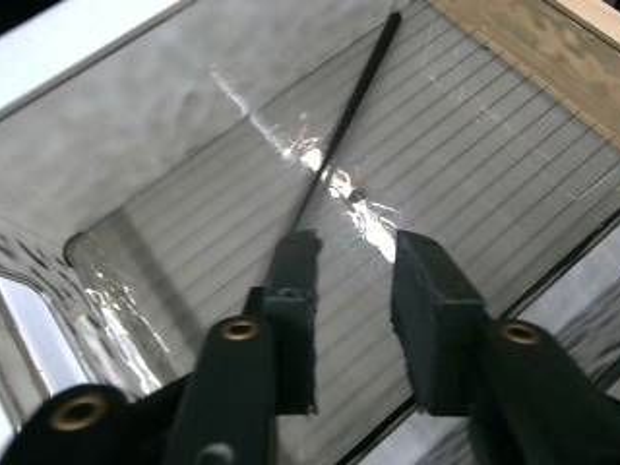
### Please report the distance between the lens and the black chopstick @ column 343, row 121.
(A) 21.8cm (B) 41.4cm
A

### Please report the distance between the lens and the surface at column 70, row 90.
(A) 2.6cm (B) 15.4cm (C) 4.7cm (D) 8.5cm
B

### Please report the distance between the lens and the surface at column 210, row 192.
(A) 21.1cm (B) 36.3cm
A

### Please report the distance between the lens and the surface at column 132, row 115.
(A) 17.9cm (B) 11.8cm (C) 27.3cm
A

